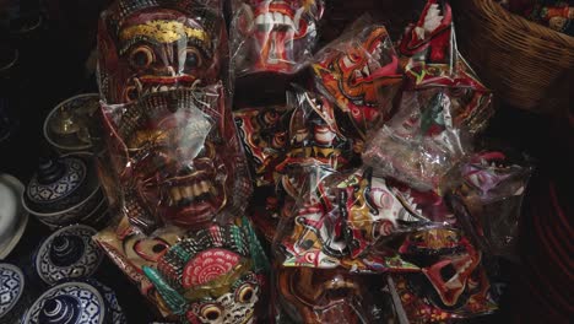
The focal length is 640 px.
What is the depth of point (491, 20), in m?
0.870
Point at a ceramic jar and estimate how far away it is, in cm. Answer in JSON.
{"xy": [65, 192], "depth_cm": 97.2}
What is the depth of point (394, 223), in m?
0.806
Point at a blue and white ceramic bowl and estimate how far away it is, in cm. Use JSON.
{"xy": [68, 254], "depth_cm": 93.8}
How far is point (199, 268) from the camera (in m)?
0.828
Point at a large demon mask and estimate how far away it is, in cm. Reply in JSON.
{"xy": [177, 158], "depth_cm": 77.4}
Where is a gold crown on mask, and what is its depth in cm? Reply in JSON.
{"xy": [163, 31], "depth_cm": 81.4}
